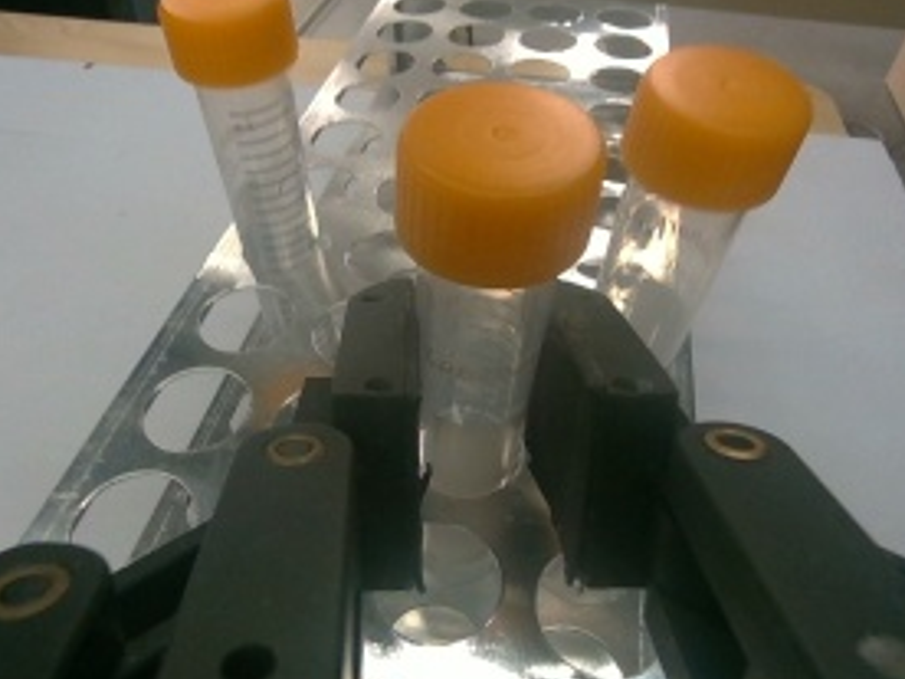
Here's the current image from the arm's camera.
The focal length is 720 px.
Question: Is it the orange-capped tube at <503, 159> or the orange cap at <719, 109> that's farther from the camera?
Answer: The orange cap

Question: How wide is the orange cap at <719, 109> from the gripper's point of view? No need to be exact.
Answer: Approximately 19 millimetres

